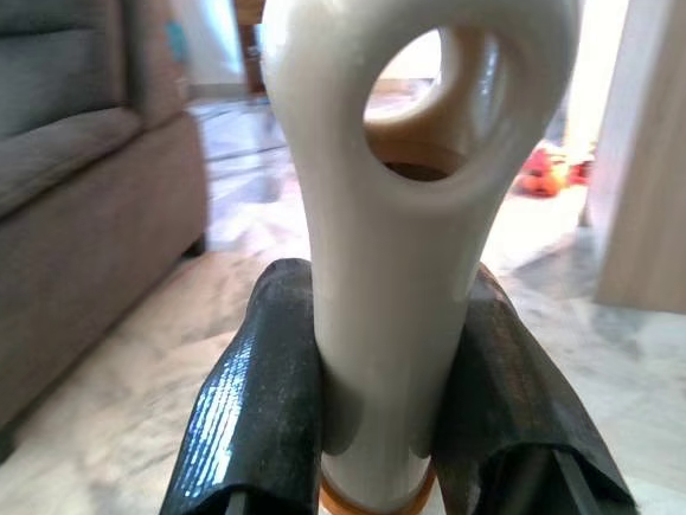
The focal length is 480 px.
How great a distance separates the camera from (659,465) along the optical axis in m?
0.900

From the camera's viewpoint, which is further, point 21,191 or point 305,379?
point 21,191

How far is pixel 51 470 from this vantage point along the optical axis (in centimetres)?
101.9

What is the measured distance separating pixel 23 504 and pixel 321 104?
120.1 centimetres

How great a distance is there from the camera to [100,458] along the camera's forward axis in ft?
3.393

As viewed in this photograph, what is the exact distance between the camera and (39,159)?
0.962 metres

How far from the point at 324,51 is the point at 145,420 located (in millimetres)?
1205

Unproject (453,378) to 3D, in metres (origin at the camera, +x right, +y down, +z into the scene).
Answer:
(0.016, 0.018, 0.073)

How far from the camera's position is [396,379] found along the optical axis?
6.5 centimetres

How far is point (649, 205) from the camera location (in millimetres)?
1049

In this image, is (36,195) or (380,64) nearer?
(380,64)

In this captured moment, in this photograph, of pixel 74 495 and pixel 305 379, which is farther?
pixel 74 495

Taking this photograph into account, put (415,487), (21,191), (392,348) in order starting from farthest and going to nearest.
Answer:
(21,191) → (415,487) → (392,348)

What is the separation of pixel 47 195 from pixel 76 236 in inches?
3.98

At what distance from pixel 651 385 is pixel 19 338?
1284 millimetres

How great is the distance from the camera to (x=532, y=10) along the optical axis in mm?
64

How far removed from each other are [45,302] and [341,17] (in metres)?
1.073

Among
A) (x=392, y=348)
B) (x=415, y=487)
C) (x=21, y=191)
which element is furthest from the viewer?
(x=21, y=191)

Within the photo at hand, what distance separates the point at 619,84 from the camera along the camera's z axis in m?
1.237

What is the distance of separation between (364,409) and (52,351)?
3.629 ft

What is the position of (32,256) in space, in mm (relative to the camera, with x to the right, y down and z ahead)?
(-592, -2, 913)

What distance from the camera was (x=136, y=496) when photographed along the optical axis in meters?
0.952

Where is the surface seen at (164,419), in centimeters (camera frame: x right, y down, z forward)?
(-40.9, 37.1, 110.6)
